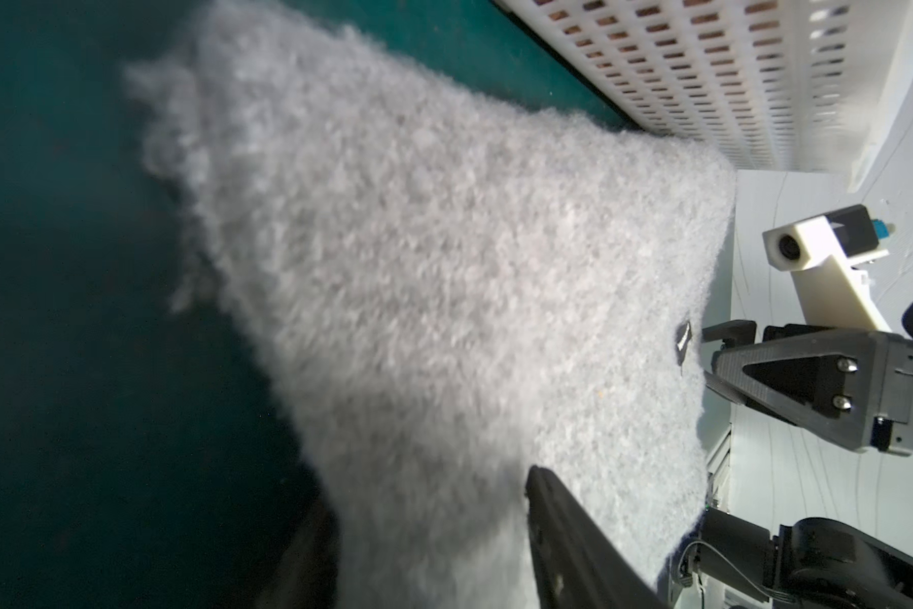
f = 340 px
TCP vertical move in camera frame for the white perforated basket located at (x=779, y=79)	Up.
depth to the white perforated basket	13.1 cm.
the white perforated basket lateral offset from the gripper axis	13.1 cm right.
